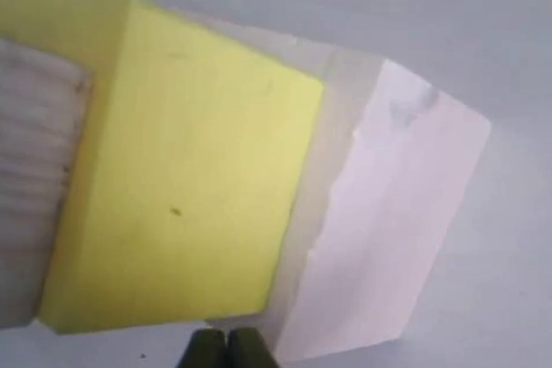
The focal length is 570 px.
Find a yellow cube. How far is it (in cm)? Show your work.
Pixel: (199, 125)
Edges: (141, 0), (175, 321)
Size in the image = √((175 - 141)² + (321 - 0)²) = 323 px
Physical size ≈ 6.4 cm
Distance = focal length × physical size / size in the image = 570 × 6.4 / 323 = 11.3 cm
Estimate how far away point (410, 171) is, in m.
0.16
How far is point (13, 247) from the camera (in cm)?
9.9
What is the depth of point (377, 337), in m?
0.19
